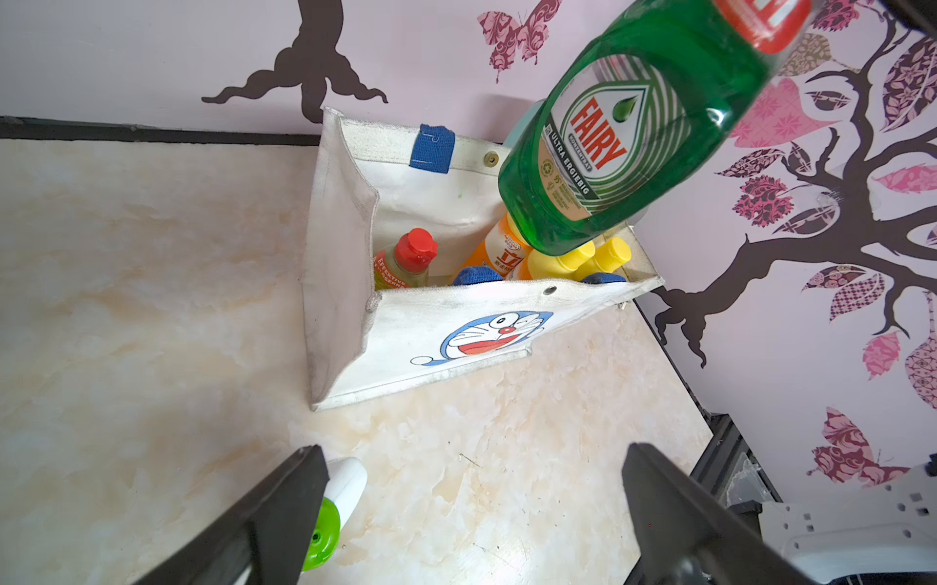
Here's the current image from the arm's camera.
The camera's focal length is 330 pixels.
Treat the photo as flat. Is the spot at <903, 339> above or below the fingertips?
above

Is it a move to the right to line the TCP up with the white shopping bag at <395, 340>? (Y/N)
N

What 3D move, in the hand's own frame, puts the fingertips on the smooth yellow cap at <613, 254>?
14 cm to the right, then 4 cm down, then 24 cm forward

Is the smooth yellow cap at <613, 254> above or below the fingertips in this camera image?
above

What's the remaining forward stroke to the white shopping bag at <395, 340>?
14 cm

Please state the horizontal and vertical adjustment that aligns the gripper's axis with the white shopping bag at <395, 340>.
6 cm to the left, then 6 cm down

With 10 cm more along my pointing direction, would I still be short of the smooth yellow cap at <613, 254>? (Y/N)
Y

